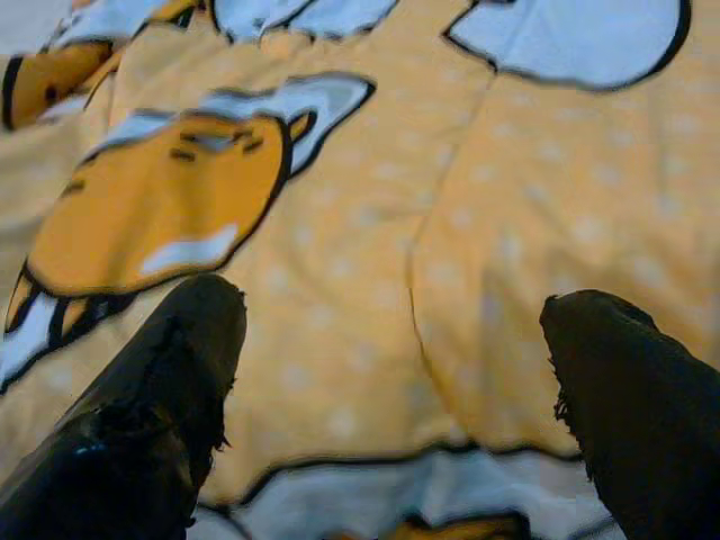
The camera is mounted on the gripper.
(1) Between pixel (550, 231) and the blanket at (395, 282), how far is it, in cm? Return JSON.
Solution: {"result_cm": 6.2}
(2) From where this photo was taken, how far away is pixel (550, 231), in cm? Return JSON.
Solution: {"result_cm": 17.2}
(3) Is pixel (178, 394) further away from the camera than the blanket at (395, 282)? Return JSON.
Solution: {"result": false}
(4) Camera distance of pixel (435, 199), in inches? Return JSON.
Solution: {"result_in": 7.7}
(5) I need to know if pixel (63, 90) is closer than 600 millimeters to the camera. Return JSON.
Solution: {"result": true}
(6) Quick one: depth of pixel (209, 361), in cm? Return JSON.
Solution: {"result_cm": 7.9}
